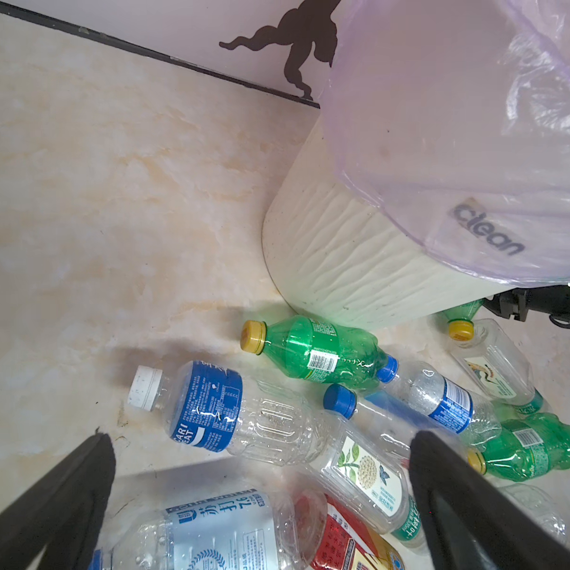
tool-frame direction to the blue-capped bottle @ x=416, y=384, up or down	down
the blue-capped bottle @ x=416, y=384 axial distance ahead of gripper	211 millimetres
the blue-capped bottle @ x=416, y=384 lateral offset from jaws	186 millimetres to the right
